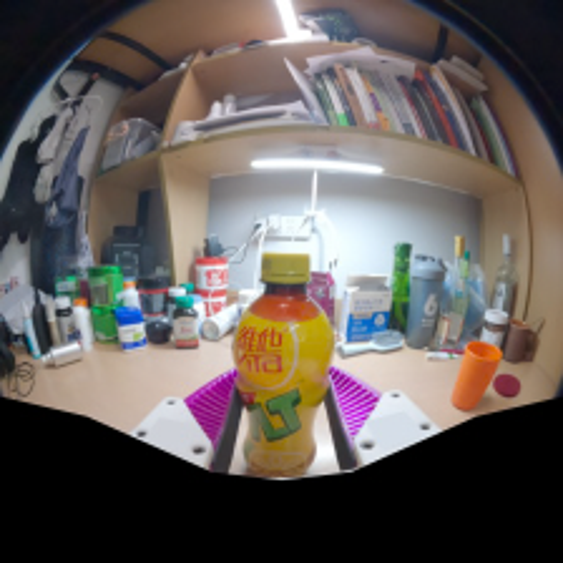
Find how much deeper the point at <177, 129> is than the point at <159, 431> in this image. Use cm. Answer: Roughly 32.0 centimeters.
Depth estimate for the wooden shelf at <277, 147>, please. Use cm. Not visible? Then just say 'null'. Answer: Roughly 43.1 centimeters.
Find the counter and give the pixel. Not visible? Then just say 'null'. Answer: <403, 378>
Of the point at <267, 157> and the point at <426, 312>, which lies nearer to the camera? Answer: The point at <426, 312>.
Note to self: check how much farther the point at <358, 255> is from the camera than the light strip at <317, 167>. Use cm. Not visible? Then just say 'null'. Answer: Roughly 26.4 centimeters.
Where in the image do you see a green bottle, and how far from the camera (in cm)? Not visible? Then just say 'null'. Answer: <400, 285>, 51.2 centimeters
